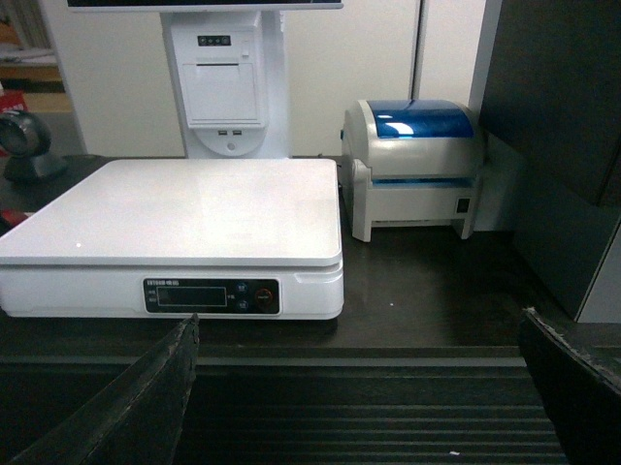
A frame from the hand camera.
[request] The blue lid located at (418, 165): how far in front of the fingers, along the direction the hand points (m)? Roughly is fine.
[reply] 0.41 metres
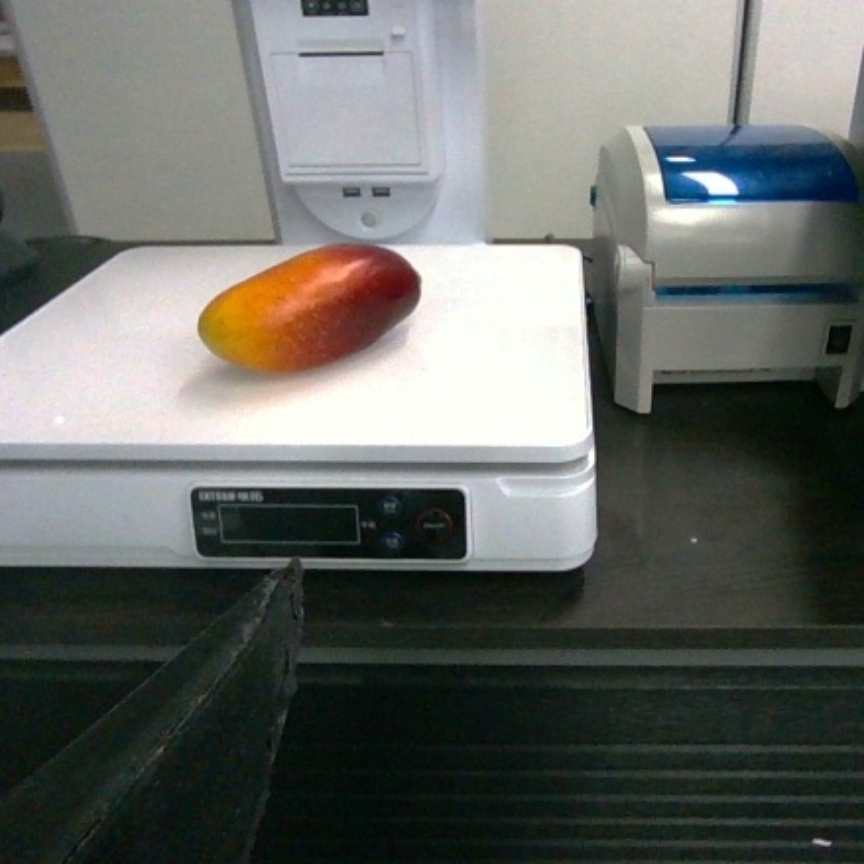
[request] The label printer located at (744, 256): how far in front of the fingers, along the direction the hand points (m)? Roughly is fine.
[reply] 0.41 metres
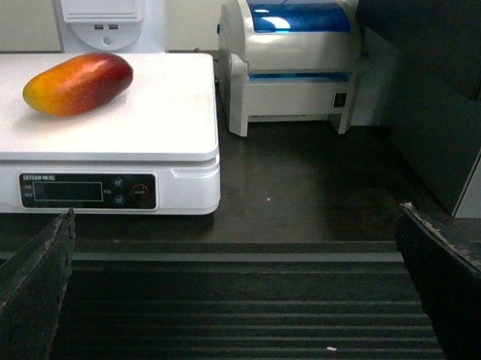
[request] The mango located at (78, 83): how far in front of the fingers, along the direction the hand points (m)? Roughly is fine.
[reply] 0.30 metres
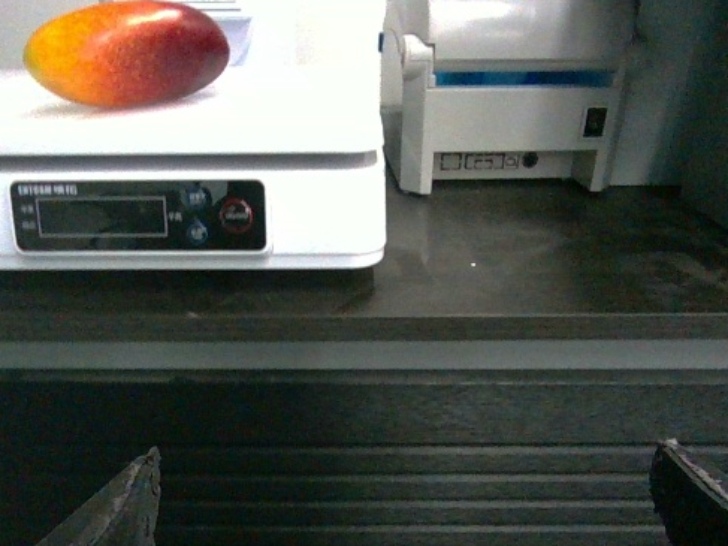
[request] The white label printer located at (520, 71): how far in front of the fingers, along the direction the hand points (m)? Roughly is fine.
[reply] 0.41 metres
